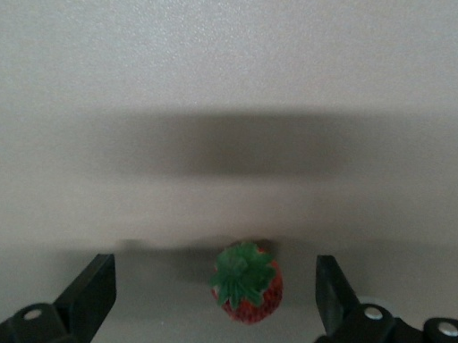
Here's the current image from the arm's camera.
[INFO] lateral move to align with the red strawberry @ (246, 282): 1.4cm right.
